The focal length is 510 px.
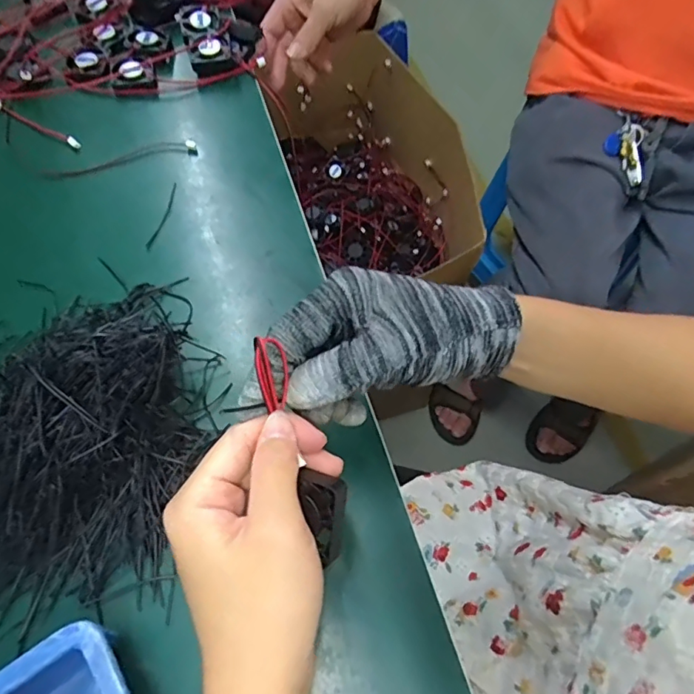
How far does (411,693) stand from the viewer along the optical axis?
28.0 cm

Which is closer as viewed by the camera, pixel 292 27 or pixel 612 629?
pixel 612 629

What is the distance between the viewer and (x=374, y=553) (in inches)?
12.21

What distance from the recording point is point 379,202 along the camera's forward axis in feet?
2.88

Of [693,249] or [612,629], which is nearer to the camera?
[612,629]

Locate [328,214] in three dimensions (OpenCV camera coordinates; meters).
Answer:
(-0.029, -0.214, 0.821)

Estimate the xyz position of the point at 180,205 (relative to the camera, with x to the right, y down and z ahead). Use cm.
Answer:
(-14.3, -12.1, 43.5)

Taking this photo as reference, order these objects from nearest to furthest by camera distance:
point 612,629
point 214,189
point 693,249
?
point 612,629, point 214,189, point 693,249

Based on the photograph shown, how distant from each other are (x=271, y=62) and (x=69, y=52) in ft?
0.67

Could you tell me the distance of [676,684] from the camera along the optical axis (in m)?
0.19

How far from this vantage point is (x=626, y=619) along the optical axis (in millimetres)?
229

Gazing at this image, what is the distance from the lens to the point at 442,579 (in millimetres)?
414

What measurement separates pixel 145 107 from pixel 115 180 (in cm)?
9.2

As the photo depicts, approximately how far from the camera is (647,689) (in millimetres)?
203

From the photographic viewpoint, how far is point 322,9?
525mm

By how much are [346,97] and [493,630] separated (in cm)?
86.8

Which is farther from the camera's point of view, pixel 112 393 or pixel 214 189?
pixel 214 189

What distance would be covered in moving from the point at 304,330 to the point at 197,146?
0.31 metres

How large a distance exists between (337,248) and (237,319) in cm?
45.5

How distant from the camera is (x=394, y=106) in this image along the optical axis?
0.89 meters

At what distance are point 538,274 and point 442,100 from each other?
5.572 ft

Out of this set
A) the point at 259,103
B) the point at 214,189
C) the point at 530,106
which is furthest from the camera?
the point at 530,106

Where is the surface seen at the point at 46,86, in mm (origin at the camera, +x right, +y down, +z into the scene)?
(-289, -251, 490)
